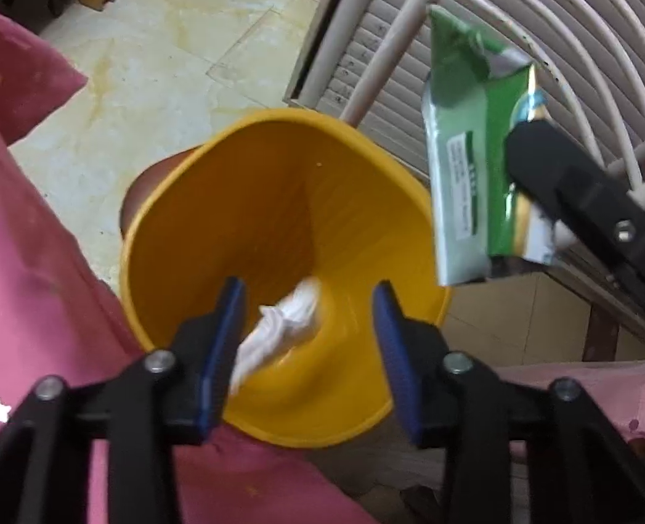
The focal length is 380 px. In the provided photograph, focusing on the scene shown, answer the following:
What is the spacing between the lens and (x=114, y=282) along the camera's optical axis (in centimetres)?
78.6

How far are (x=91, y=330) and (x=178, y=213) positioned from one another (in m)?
0.155

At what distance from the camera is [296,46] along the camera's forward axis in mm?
1122

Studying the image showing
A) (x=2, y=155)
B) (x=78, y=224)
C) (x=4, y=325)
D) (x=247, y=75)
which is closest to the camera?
(x=4, y=325)

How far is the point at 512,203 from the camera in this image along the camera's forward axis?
0.095 m

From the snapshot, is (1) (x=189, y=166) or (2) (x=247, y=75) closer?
(1) (x=189, y=166)

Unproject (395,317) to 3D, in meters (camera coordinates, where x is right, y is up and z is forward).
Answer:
(0.020, -0.015, 0.101)

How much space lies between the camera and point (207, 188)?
11.18 inches

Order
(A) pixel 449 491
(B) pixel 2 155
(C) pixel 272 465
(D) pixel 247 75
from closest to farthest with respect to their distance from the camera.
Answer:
(A) pixel 449 491 < (B) pixel 2 155 < (C) pixel 272 465 < (D) pixel 247 75

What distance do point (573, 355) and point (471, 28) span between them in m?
1.382

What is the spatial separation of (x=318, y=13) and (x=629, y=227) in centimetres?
78.2

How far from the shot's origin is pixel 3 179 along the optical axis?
0.120 m

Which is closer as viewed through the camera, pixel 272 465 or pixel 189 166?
pixel 272 465

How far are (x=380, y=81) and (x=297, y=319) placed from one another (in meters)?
0.316

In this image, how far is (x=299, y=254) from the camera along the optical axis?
45.2 cm

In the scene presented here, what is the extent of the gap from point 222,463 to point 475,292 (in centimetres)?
99.8

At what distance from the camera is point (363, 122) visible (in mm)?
917

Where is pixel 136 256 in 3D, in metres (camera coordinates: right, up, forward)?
(-0.118, 0.000, 0.222)

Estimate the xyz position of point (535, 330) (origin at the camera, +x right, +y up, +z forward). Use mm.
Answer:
(677, -243, 1073)

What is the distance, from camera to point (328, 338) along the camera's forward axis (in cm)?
44.6

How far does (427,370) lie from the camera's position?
8.2cm

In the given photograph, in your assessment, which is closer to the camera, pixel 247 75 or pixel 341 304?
pixel 341 304

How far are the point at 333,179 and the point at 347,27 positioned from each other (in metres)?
0.536
